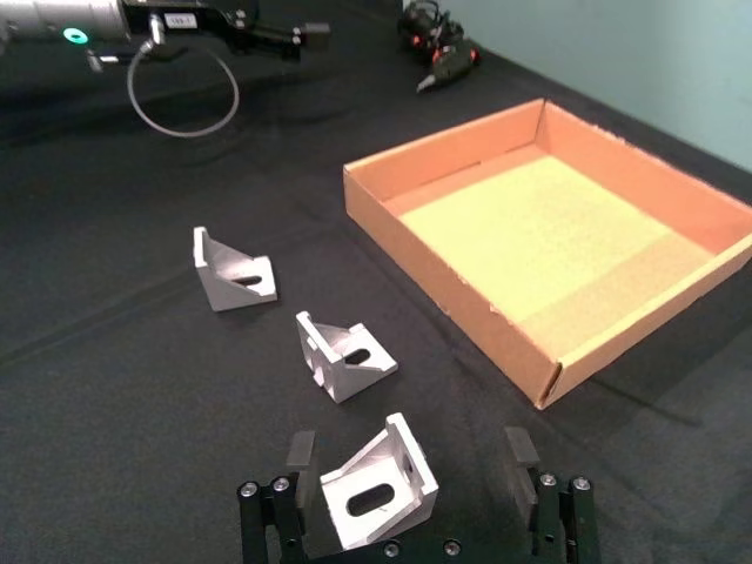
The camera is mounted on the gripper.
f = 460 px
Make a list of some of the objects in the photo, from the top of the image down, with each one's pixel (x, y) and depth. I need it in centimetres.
brown cardboard box: [556, 243], 33.1 cm
silver metal angle bracket: [230, 279], 29.4 cm
silver metal angle bracket: [344, 362], 22.3 cm
silver metal angle bracket: [391, 468], 20.8 cm

